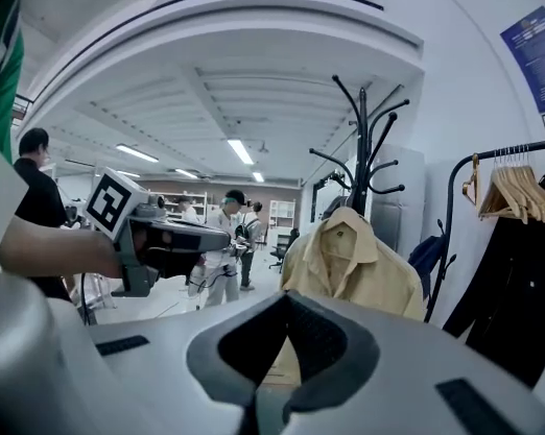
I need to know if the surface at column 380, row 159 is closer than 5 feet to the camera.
Yes.
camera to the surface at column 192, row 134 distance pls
8.5 feet.
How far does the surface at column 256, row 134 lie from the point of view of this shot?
8.5 feet.
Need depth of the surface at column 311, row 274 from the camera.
1.7 feet.
